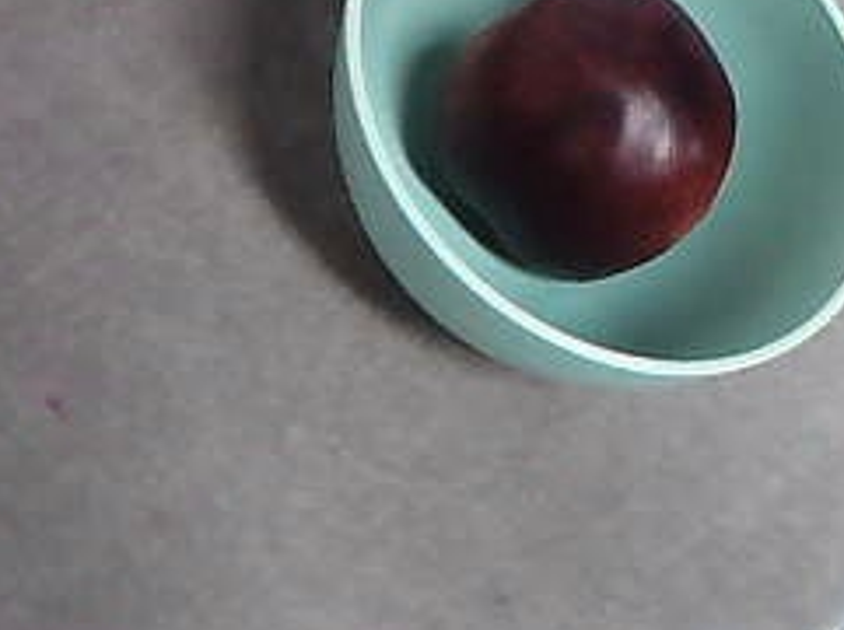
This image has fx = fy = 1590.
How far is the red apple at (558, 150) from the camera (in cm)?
33.5
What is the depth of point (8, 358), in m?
0.300
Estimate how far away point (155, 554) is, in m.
0.300
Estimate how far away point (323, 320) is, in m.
0.333
